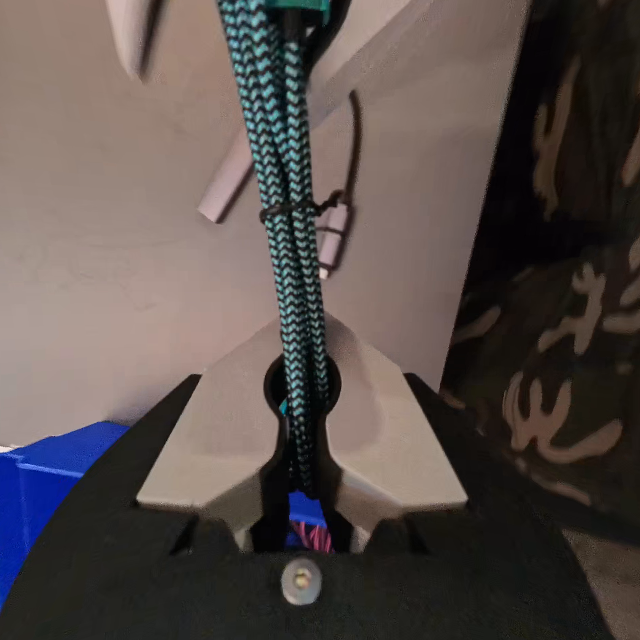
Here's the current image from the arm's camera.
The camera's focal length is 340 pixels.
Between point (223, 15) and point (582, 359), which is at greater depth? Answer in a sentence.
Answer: Point (582, 359) is farther.
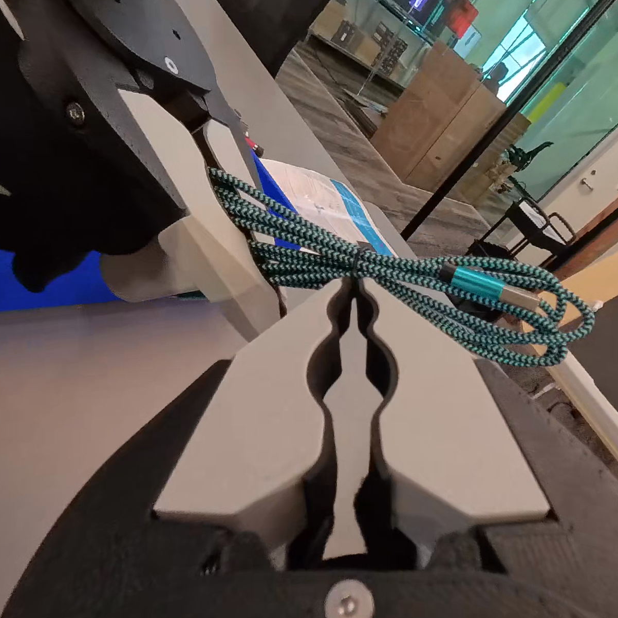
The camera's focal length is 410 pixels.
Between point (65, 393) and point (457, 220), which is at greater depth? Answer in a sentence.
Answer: Point (457, 220) is farther.
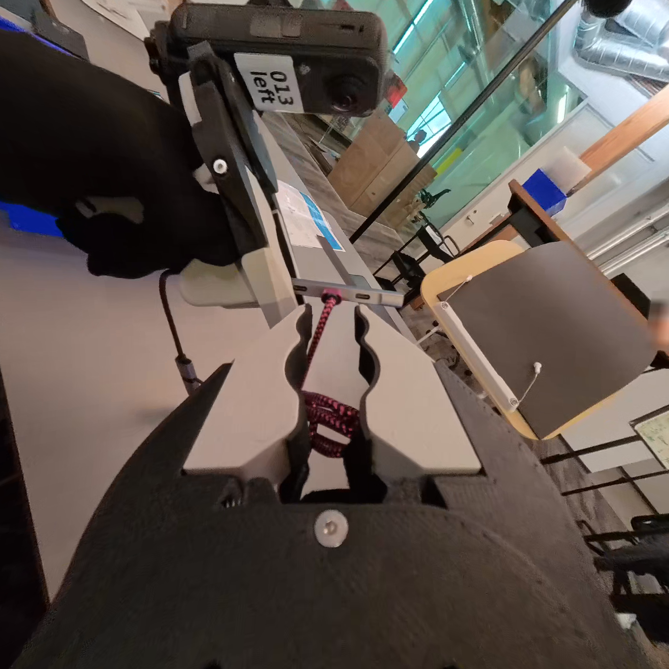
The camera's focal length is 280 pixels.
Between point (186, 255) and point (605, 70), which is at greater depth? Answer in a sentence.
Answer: Point (605, 70) is farther.
